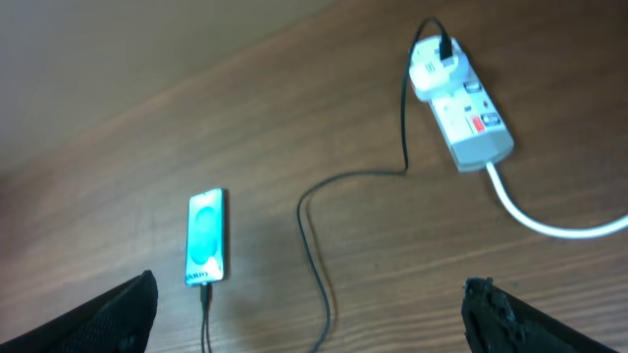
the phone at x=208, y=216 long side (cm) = 14.6
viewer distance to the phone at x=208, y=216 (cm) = 50.1
